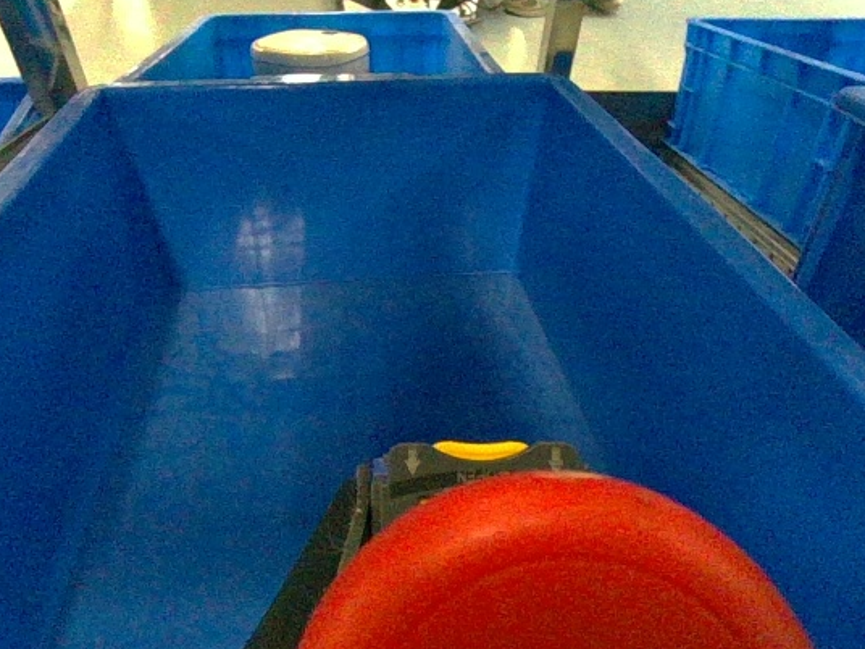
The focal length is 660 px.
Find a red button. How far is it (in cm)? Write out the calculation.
Location: (568, 619)
Opposite edges: (320, 601), (785, 601)
Span in the image = 785 - 320 = 465 px
Physical span ≈ 4.5 cm
Depth = focal length * physical span / span in the image = 660 * 4.5 / 465 = 6.4 cm
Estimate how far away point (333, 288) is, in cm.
56.7
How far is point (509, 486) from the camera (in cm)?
6.5
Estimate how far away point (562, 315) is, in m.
0.48
